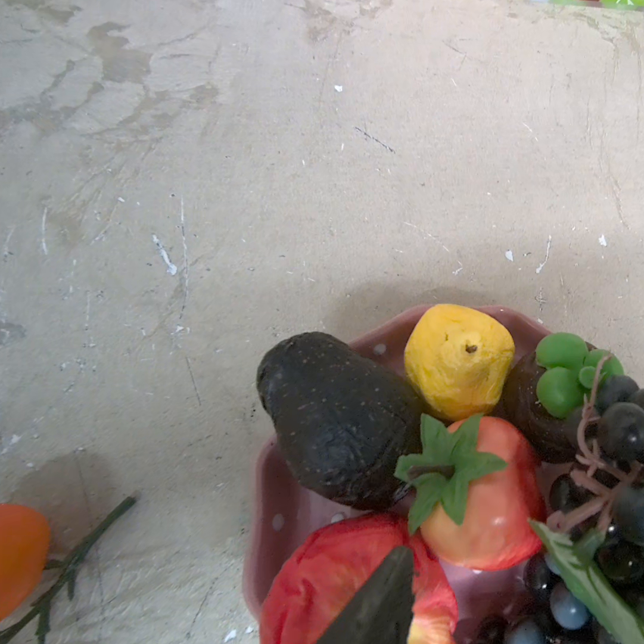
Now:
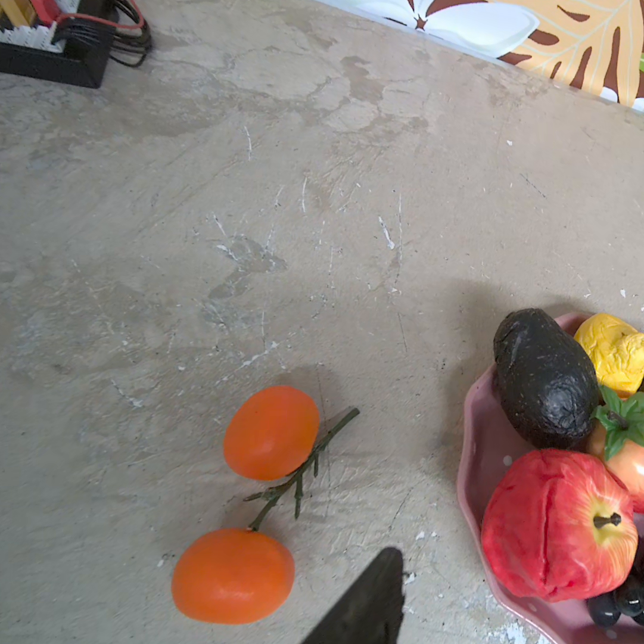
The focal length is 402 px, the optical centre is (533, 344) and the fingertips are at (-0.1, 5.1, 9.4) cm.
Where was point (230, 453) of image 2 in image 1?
out of view
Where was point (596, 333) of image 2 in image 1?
[419, 341]
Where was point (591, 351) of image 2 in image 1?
[415, 365]
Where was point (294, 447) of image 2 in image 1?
[8, 583]
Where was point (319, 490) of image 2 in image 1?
[88, 608]
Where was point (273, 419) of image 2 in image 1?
out of view
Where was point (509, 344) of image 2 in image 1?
[264, 394]
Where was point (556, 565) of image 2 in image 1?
out of view
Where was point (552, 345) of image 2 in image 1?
[319, 387]
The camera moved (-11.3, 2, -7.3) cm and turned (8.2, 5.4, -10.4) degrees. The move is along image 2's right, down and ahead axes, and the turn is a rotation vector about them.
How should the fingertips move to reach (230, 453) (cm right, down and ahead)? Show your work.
Same point in image 1: out of view, so can't triangulate
Depth by eye ≈ 17.9 cm
Right of the camera ≈ -13.5 cm
Down from the camera ≈ 4.5 cm
From the fingertips = (right, down, depth) - fingertips = (-13.5, 4.5, 17.9) - (-0.1, 5.1, 9.4) = (-13.4, -0.6, 8.5) cm
Between the fingers? no
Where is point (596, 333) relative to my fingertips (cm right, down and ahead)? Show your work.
Same point in image 1: (419, 341)
Lens distortion: small
Corrected for the turn = (419, 341) rotated by (-8.2, -5.4, 10.4) degrees = (373, 374)
Shift in x = 373 - 596 = -223 px
Pixels from centre = 373 - 533 = -160 px
Depth = (focal length * move right - pixels from centre * move ahead) / shift = (402 * (-11.3) - (-160) * (-7.3)) / (-223) = (-4542.6 - 1168) / (-223) = -5710.6 / (-223) = 25.6 cm
Right of the camera = (x - centre x) * depth / focal length = (596 - 533) * 25.6 / 402 = 4.0 cm
Down from the camera = (y - centre y) * depth / focal length = (333 - 344) * 25.6 / 402 = -0.7 cm
From the fingertips = (right, down, depth) - fingertips = (4.0, -0.7, 25.6) - (-0.1, 5.1, 9.4) = (4.1, -5.8, 16.2) cm
Between the fingers? no
